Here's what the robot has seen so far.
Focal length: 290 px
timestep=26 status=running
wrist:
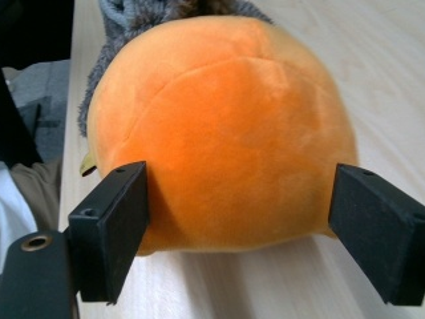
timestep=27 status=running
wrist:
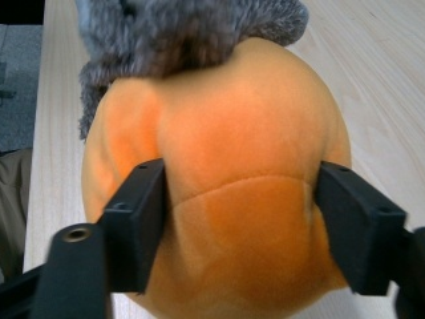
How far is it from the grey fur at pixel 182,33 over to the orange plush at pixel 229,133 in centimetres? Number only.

3.7

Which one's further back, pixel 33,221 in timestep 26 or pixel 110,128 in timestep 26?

pixel 33,221 in timestep 26

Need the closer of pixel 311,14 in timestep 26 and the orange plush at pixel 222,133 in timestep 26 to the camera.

orange plush at pixel 222,133 in timestep 26

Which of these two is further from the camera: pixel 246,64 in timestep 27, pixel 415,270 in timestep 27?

pixel 246,64 in timestep 27

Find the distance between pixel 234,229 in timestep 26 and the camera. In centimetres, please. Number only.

9.9

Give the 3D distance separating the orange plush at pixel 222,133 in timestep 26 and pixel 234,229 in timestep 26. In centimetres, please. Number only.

3.3

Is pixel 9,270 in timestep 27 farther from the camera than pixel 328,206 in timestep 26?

yes

